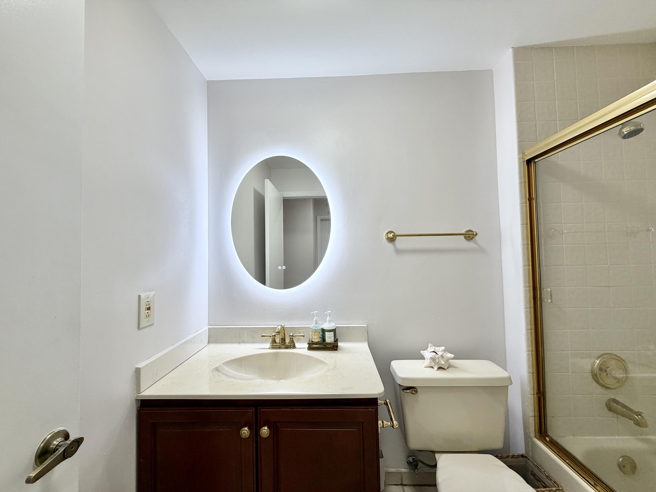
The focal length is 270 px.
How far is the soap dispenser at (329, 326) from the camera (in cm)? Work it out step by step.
Opposite edges: (326, 311), (332, 342)
Real size ≈ 17.5 cm
Apparent size = √((332 - 326)² + (342 - 311)²) = 32 px
Depth = focal length × real size / apparent size = 270 × 17.5 / 32 = 147.7 cm
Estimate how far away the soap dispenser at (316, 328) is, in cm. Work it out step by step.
Opposite edges: (316, 311), (316, 342)
Real size ≈ 17.5 cm
Apparent size = 342 - 311 = 31 px
Depth = focal length × real size / apparent size = 270 × 17.5 / 31 = 152.4 cm
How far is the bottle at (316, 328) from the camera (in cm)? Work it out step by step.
Opposite edges: (316, 311), (315, 342)
Real size ≈ 17.5 cm
Apparent size = √((316 - 315)² + (342 - 311)²) = 31 px
Depth = focal length × real size / apparent size = 270 × 17.5 / 31 = 152.4 cm
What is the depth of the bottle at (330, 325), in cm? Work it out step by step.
Opposite edges: (327, 311), (331, 342)
Real size ≈ 17.5 cm
Apparent size = √((331 - 327)² + (342 - 311)²) = 31 px
Depth = focal length × real size / apparent size = 270 × 17.5 / 31 = 152.4 cm
